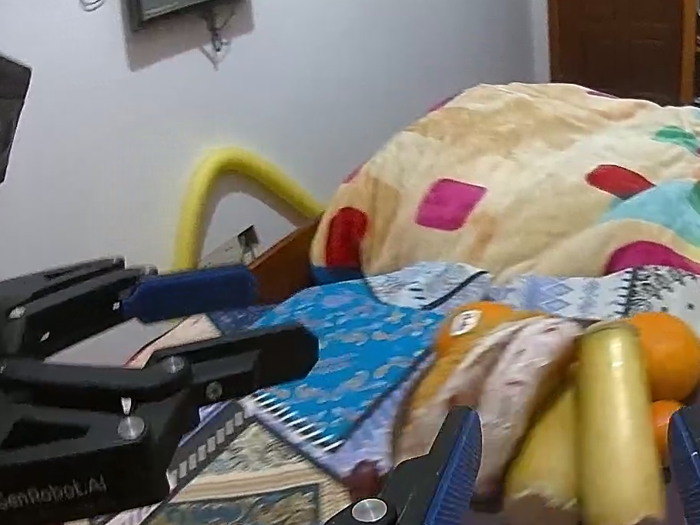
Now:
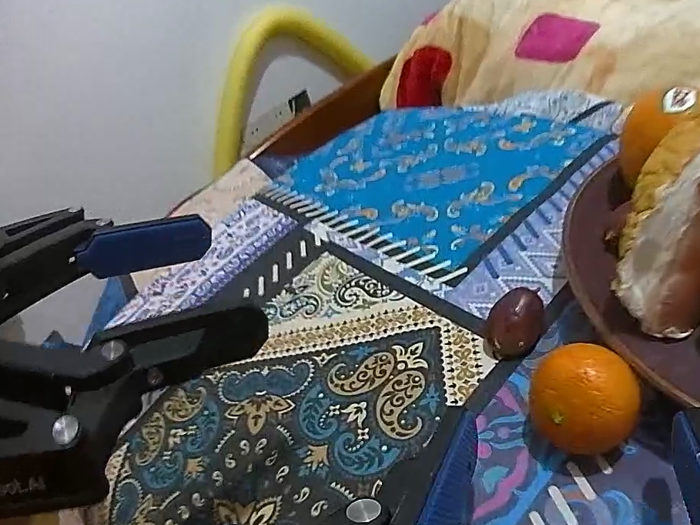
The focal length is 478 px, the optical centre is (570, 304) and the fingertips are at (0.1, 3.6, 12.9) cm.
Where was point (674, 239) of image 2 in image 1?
[431, 441]
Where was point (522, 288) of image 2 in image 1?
[367, 460]
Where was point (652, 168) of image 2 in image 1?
[422, 391]
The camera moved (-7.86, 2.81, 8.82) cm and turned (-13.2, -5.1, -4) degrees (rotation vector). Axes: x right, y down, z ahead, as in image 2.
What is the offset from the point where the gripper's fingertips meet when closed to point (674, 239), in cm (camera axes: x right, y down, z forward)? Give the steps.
Same point in image 1: (431, 441)
Lens distortion: small
With the camera's turn undone = (431, 441) rotated by (13.2, 5.1, 4) degrees = (475, 318)
Shift in x = 475 − 674 = -199 px
Pixels from centre = 475 − 570 = -95 px
Depth = (focal length × move right − pixels from centre × move ahead) / shift = (478 × (-7.86) − (-95) × 8.82) / (-199) = (-3757.08 − (-837.9)) / (-199) = -2919.18 / (-199) = 14.7 cm
Right of the camera = (x − centre x) × depth / focal length = (674 − 570) × 14.7 / 478 = 3.2 cm
Down from the camera = (y − centre y) × depth / focal length = (239 − 304) × 14.7 / 478 = -2.0 cm
Offset = (right, down, depth) − fingertips = (3.2, -2.0, 14.7) − (0.1, 3.6, 12.9) = (3.1, -5.6, 1.8) cm
Is that point where the fingertips would close? no
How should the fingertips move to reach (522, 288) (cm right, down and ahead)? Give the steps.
Same point in image 1: (367, 460)
Lens distortion: too large to triangulate
Depth ≈ 17.5 cm
Right of the camera = (x − centre x) × depth / focal length = (522 − 570) × 17.5 / 478 = -1.8 cm
Down from the camera = (y − centre y) × depth / focal length = (288 − 304) × 17.5 / 478 = -0.6 cm
Offset = (right, down, depth) − fingertips = (-1.8, -0.6, 17.5) − (0.1, 3.6, 12.9) = (-1.9, -4.2, 4.6) cm
Is that point where the fingertips would close? no
